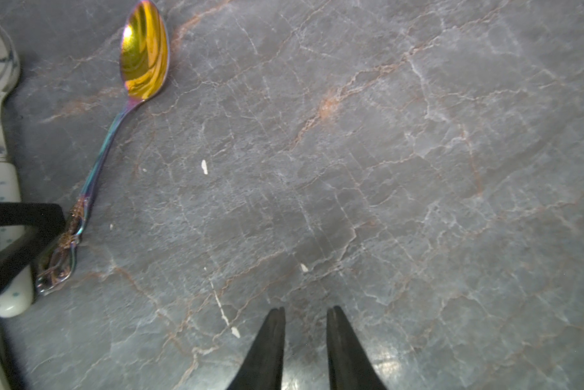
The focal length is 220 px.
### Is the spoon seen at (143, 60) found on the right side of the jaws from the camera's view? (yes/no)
No.

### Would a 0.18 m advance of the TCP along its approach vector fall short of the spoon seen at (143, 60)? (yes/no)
No.

